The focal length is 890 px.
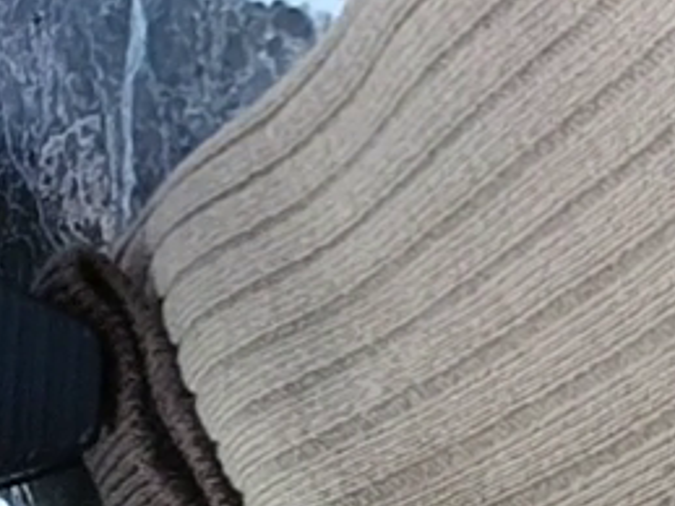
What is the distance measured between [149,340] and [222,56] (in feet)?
0.122

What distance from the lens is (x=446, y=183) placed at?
0.081 meters

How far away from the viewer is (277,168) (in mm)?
99

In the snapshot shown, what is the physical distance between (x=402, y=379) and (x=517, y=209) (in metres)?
0.020

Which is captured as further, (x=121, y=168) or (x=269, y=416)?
(x=121, y=168)

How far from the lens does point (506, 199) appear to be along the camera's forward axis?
7.6cm

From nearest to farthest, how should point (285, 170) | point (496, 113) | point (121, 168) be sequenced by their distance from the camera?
point (496, 113), point (285, 170), point (121, 168)

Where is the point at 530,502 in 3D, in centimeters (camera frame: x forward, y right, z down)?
(7.3, 1.7, 2.1)

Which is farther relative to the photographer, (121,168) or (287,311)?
(121,168)

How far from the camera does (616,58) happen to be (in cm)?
6.8

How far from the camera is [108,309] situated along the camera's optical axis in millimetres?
120

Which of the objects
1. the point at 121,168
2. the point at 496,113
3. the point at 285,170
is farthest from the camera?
the point at 121,168

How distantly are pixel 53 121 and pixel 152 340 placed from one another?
5.3 centimetres

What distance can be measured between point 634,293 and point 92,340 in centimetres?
6.3

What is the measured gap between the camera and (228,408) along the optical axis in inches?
3.93

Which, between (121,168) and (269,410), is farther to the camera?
(121,168)

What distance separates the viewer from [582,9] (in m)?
0.070

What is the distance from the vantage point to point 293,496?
0.303 ft

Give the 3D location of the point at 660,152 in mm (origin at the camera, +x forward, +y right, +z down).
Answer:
(65, 25, -7)

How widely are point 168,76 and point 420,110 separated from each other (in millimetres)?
49

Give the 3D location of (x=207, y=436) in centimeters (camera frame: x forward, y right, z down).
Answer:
(10.2, -1.5, 2.2)

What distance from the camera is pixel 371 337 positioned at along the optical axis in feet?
0.286
